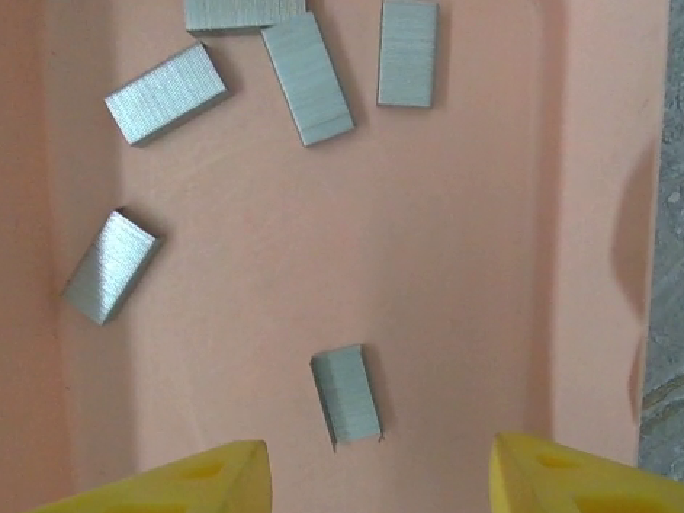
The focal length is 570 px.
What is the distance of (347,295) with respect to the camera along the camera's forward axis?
13.8 centimetres

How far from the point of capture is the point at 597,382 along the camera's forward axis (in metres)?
0.105

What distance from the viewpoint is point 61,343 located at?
144 mm

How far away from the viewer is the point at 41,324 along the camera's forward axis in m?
0.138

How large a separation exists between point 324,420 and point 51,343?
6.9 cm

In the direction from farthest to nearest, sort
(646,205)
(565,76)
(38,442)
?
(38,442) → (565,76) → (646,205)

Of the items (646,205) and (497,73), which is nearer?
(646,205)

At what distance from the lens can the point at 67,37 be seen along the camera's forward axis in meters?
0.132

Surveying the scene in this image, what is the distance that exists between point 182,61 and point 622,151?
0.305 ft

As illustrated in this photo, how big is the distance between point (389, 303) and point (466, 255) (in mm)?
22

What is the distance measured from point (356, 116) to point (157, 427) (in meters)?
0.092

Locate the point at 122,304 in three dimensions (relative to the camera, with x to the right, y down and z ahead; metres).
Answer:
(-0.053, 0.012, 0.141)

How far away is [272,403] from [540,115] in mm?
95

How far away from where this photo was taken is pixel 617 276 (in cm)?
9.7

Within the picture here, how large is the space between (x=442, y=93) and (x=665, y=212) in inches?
2.44

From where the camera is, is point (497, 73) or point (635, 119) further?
point (497, 73)

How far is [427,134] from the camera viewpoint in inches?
5.14

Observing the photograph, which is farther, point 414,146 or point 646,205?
point 414,146

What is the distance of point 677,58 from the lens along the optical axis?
12.7 centimetres

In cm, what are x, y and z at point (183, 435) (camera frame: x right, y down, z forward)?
(-4.0, 4.5, 14.7)

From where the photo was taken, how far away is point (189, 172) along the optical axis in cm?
13.6

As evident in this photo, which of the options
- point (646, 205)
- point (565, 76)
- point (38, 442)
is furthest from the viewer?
point (38, 442)

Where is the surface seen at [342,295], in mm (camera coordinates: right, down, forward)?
(0, 9, 138)
